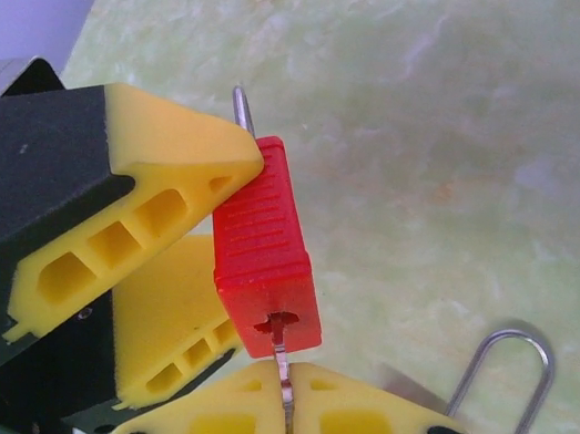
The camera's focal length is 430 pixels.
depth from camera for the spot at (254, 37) 12.7 inches.
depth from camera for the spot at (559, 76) 8.2 inches.
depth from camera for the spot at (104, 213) 3.2 inches.
